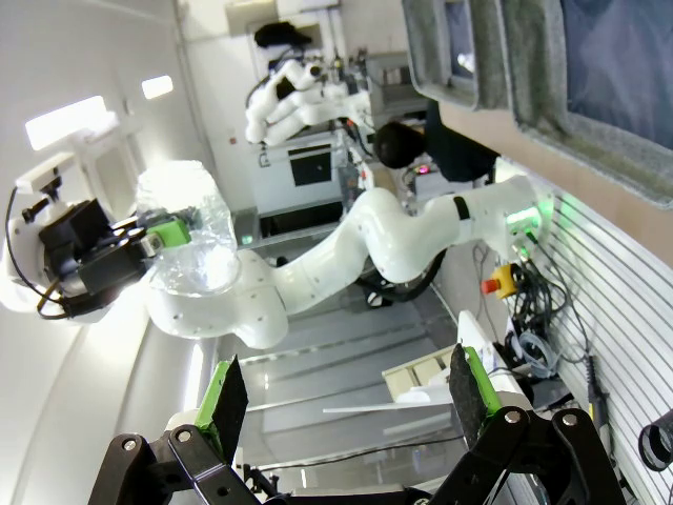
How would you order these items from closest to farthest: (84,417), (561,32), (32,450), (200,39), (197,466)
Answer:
1. (197,466)
2. (561,32)
3. (32,450)
4. (84,417)
5. (200,39)

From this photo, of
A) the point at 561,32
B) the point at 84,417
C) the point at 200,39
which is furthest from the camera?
the point at 200,39

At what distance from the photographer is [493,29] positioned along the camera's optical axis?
0.455 meters

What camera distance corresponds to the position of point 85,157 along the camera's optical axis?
7.163 feet

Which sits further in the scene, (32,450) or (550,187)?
(32,450)

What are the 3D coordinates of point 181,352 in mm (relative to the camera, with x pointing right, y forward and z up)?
(-1263, 2958, -733)

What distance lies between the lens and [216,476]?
0.085 m

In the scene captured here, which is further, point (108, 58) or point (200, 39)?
point (200, 39)

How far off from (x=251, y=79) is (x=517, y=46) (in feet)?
17.137

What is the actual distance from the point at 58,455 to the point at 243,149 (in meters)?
4.678

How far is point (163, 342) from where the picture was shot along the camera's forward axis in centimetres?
272.9

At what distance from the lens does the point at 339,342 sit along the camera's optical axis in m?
3.951

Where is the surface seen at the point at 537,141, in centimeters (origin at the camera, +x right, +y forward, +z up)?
(24.7, 40.5, 14.9)

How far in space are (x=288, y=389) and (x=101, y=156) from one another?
2.656 meters

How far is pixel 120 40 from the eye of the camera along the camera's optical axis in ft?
9.230

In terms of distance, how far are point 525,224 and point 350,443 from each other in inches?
111.02

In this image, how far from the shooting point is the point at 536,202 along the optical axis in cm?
76.5

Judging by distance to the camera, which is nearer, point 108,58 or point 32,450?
point 32,450

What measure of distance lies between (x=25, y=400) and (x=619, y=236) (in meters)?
2.130

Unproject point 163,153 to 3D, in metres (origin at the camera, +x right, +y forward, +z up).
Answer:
(-1.733, 3.537, 1.128)

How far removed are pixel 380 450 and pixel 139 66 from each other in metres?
4.292

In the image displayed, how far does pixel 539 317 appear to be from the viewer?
2.716ft

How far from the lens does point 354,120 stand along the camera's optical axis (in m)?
2.160
